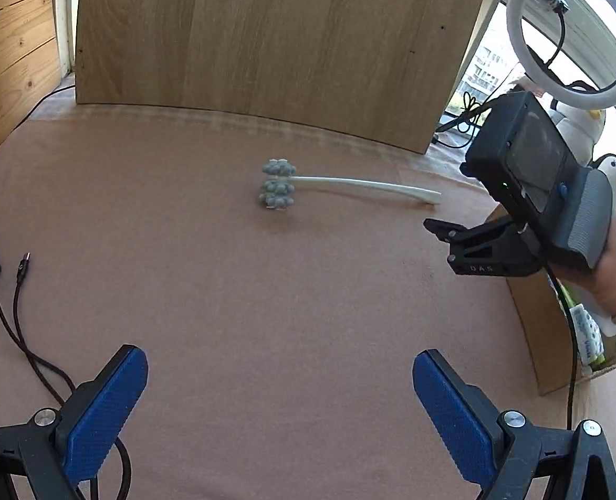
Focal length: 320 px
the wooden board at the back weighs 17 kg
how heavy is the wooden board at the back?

17 kg

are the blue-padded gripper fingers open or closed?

open, spread wide apart

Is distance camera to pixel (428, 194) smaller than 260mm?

No

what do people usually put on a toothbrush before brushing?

toothpaste

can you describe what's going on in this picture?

a gripper with two blue-padded fingers is over a brownish-pink surface, where a pale-handled tool with a bumpy grey head is lying. a hand on the right is holding another dark device with a black claw-like end, next to a cardboard box. there's a wooden board at the back and some black cables on the left.

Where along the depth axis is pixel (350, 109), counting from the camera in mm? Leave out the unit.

430

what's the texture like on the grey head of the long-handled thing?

it's bumpy, with rounded knobs all over it.

